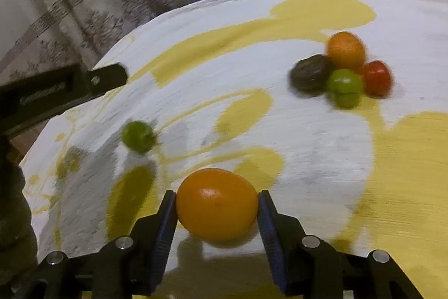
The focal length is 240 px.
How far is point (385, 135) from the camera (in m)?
0.140
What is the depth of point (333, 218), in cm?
12.4
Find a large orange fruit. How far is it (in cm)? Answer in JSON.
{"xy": [217, 204], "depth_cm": 10.7}
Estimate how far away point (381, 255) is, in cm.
6.2
